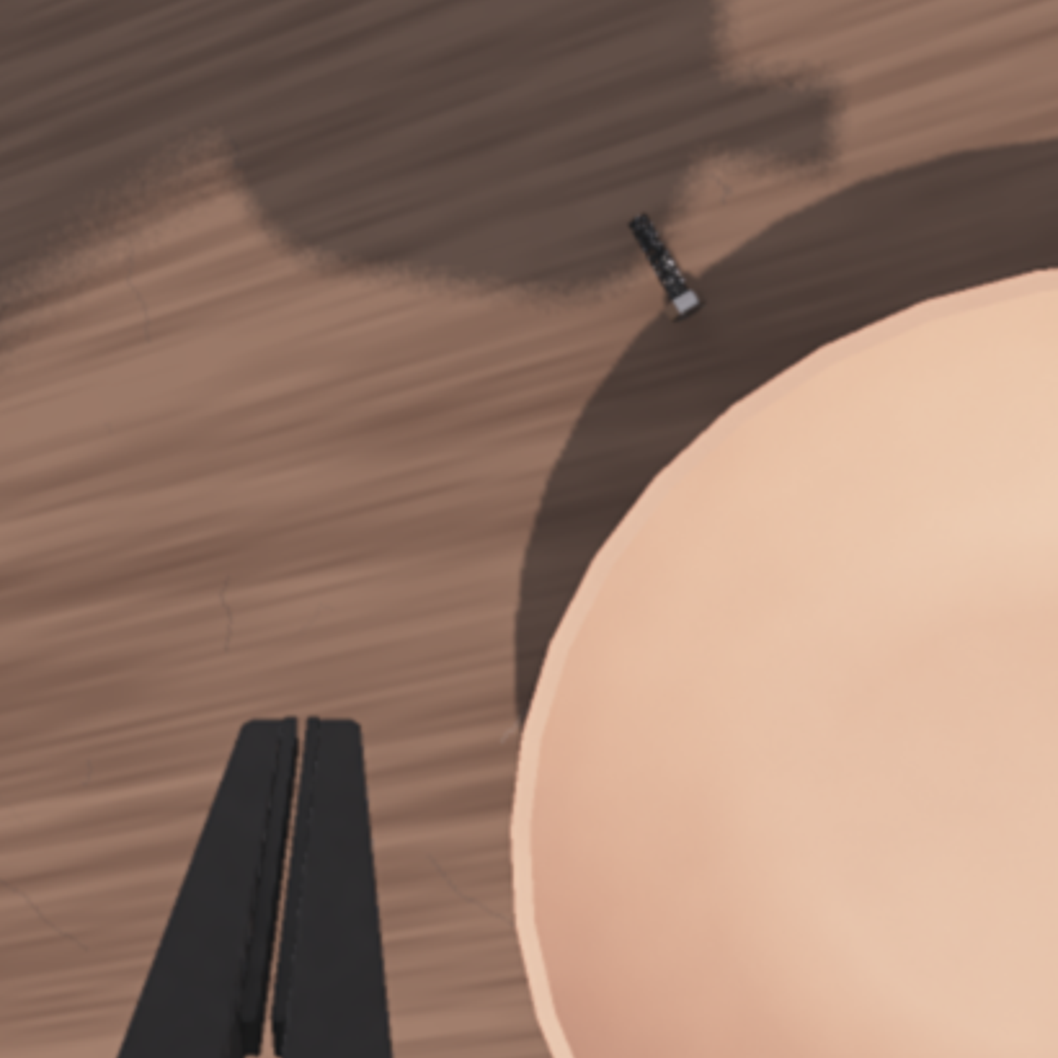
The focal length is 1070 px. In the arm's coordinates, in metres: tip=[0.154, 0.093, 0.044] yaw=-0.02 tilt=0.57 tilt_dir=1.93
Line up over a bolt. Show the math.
Bolt: pixel (667, 272)
Where the gripper would land: (463, 662)
Offset right in the image: about 0.039 m
Offset up in the image: about 0.073 m
Image right, in the arm's axes = (cos(yaw), sin(yaw)) = (cos(-0.02), sin(-0.02)) = (1.000, -0.020)
Image up, in the arm's axes = (-sin(yaw), cos(yaw)) = (0.020, 1.000)
Move = offset right * image right + offset up * image up = 0.039 * (1.000, -0.020) + 0.073 * (0.020, 1.000) = (0.040, 0.072) m
Target = tip + move = (0.154, 0.093) + (0.040, 0.072) = (0.194, 0.165) m
Distance to move = sqrt(0.040^2 + 0.072^2) = 0.082 m
Lined up to begin with (within 0.02 m)? 0.082 >= 0.02, so no
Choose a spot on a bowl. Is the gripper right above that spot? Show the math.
Bowl: pixel (860, 824)
Where the gripper would land: (463, 662)
Offset right in the image: about 0.073 m
Offset up in the image: about -0.028 m
Image right, in the arm's axes = (cos(yaw), sin(yaw)) = (cos(-0.02), sin(-0.02)) = (1.000, -0.020)
Image up, in the arm's axes = (-sin(yaw), cos(yaw)) = (0.020, 1.000)
Move = offset right * image right + offset up * image up = 0.073 * (1.000, -0.020) + (-0.028) * (0.020, 1.000) = (0.072, -0.029) m
Target = tip + move = (0.154, 0.093) + (0.072, -0.029) = (0.226, 0.064) m
Distance to move = sqrt(0.072^2 + (-0.029)^2) = 0.078 m
Lined up (within 0.02 m)? 0.078 >= 0.02, so no
